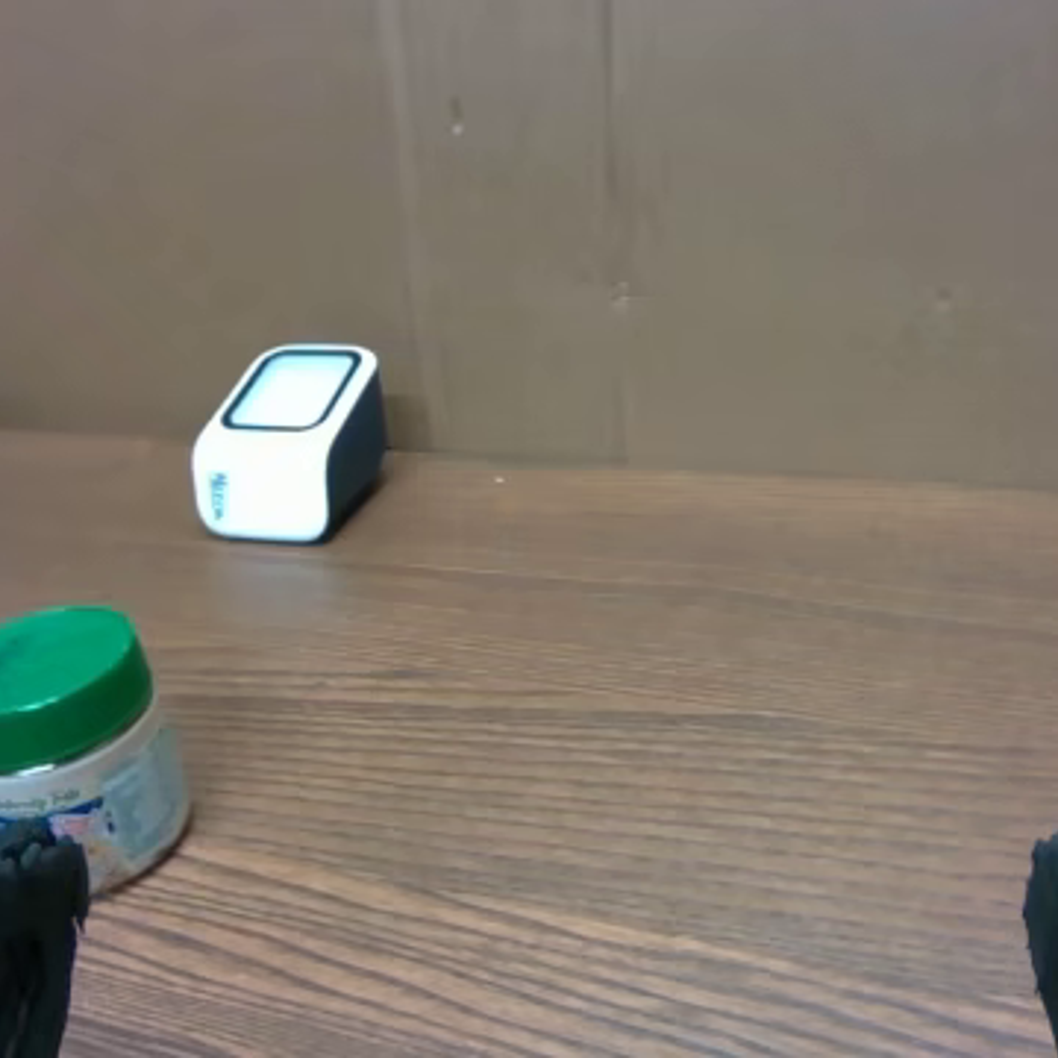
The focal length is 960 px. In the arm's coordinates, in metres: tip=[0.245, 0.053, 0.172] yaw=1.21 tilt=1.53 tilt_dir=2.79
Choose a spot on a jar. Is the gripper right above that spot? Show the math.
Jar: at (48, 718)
Where the gripper would land: below the image
Offset right in the image ≈ -0.174 m
Offset up in the image ≈ 0.169 m
Image right, in the arm's axes = (cos(yaw), sin(yaw)) = (cos(1.21), sin(1.21)) = (0.353, 0.936)
Image up, in the arm's axes = (-sin(yaw), cos(yaw)) = (-0.936, 0.353)
Move = offset right × image right + offset up × image up = -0.174 × (0.353, 0.936) + 0.169 × (-0.936, 0.353) = (-0.220, -0.103) m
Target = tip + move = (0.245, 0.053) + (-0.220, -0.103) = (0.025, -0.050) m
Distance to move = √((-0.220)² + (-0.103)²) = 0.243 m
Lined up (within 0.02 m)? 0.243 ≥ 0.02, so no
